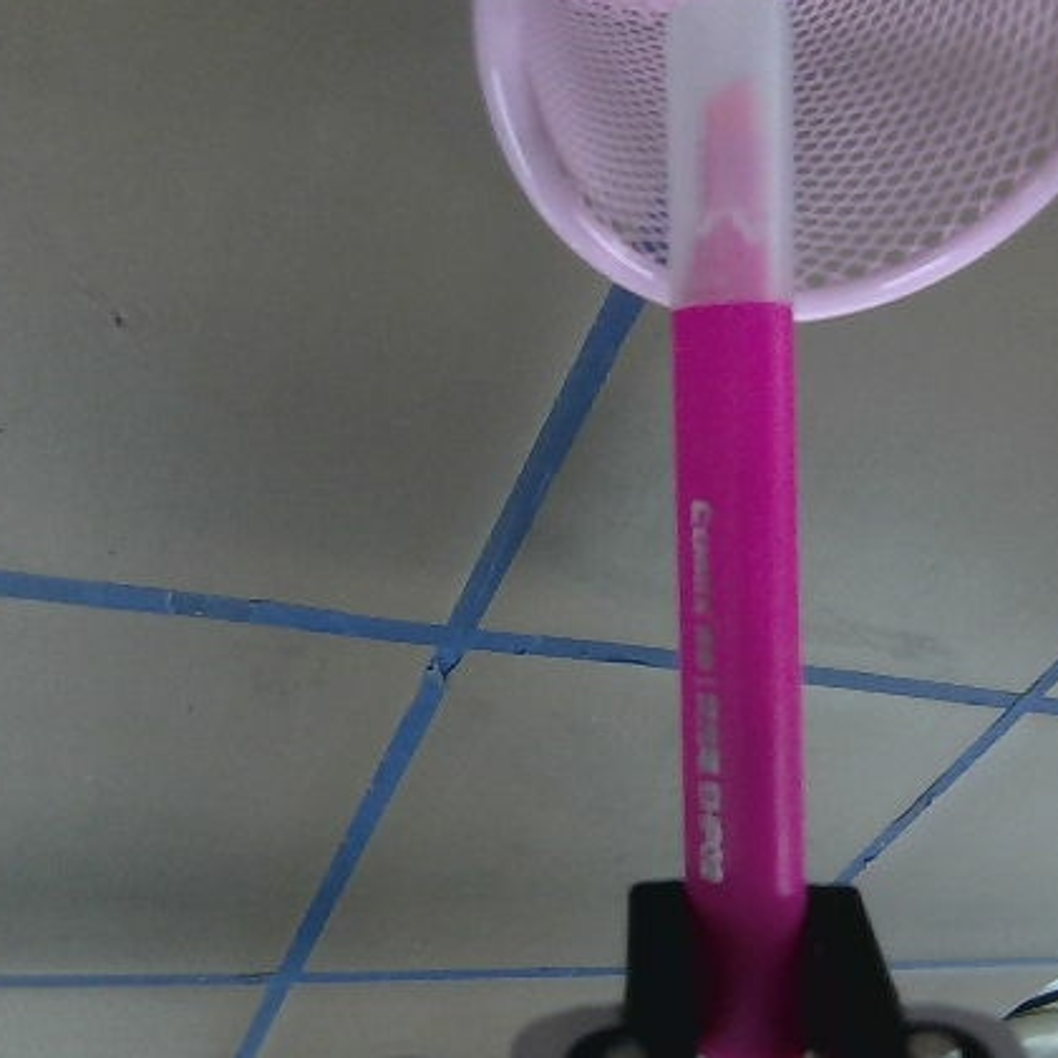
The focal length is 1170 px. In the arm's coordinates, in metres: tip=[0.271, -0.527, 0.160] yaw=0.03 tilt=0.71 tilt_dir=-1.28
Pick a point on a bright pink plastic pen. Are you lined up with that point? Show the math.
Bright pink plastic pen: pixel (734, 688)
Where the gripper would land, going straight down: (547, 276)
Gap right in the picture ≈ 0.000 m
Gap up in the picture ≈ 0.043 m, ignoring height (the point only appears below the landing spot because of the viewpoint)
Picture right, in the arm's axes = (cos(yaw), sin(yaw)) = (cos(0.03), sin(0.03)) = (1.000, 0.030)
Picture up, in the arm's axes = (-sin(yaw), cos(yaw)) = (-0.030, 1.000)
Move = gap right × picture right + gap up × picture up = 0.000 × (1.000, 0.030) + 0.043 × (-0.030, 1.000) = (-0.001, 0.043) m
New position = tip + move = (0.271, -0.527) + (-0.001, 0.043) = (0.270, -0.484) m
Length of the move = √((-0.001)² + 0.043²) = 0.043 m
Lined up (within 0.02 m)? 0.043 ≥ 0.02, so no
